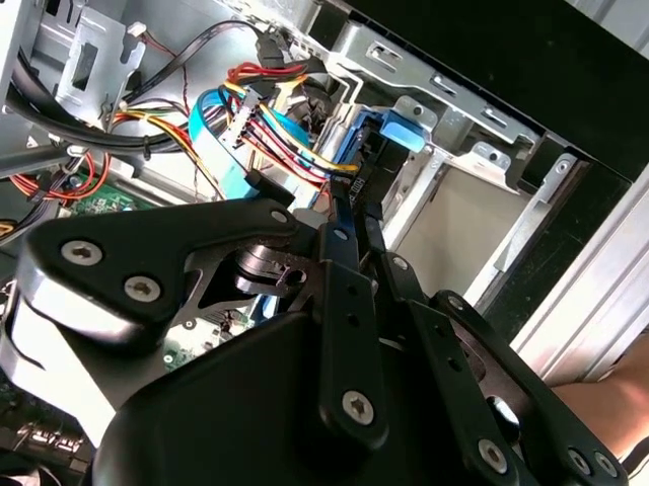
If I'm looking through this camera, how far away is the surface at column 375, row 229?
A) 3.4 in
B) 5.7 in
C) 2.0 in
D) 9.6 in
B
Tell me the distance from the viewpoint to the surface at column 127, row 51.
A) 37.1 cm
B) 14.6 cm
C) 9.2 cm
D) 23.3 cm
D
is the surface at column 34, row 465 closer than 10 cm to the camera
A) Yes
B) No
B
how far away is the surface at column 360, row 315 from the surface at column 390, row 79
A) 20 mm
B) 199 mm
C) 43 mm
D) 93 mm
D
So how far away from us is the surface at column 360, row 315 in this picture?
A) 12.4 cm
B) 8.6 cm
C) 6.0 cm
B
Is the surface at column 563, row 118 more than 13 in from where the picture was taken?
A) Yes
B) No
B
